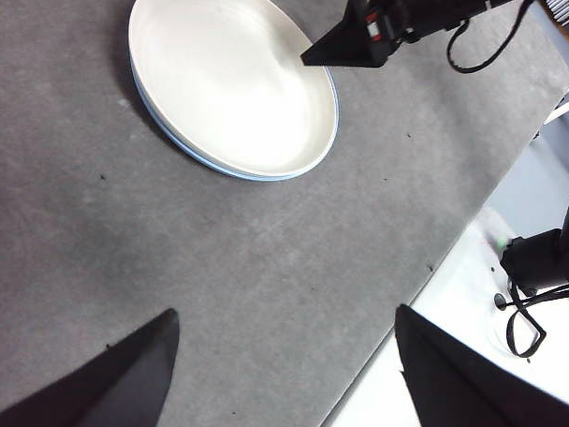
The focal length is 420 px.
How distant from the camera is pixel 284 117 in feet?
1.38

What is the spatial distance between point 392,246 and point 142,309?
0.826 ft

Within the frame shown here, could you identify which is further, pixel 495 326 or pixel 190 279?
pixel 495 326

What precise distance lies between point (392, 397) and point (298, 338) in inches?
4.10

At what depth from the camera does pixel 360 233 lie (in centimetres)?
42.1

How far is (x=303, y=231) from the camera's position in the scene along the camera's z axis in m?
0.39

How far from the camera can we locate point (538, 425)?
0.07 metres

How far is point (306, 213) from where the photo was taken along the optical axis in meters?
0.40

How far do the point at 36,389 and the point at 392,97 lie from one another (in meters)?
0.45

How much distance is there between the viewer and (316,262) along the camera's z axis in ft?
1.26

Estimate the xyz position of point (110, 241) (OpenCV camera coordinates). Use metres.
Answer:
(-0.124, 0.020, 0.305)

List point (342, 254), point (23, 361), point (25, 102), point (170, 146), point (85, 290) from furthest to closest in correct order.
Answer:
point (342, 254) > point (170, 146) > point (25, 102) > point (85, 290) > point (23, 361)

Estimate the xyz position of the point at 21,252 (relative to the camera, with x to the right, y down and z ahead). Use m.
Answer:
(-0.169, 0.025, 0.277)

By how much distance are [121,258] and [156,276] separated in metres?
0.03

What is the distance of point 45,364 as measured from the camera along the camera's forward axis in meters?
0.26

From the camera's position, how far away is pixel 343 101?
473 mm

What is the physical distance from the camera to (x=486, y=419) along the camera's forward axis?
0.07 meters

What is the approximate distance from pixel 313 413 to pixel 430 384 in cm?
26.6

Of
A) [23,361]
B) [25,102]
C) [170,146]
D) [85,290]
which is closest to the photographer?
[23,361]

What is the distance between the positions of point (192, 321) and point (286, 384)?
0.296 ft

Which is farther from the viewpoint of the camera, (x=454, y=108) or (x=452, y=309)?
(x=454, y=108)

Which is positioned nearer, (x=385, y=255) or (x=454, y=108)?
(x=385, y=255)

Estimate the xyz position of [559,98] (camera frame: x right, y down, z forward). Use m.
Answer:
(0.474, -0.198, 0.733)
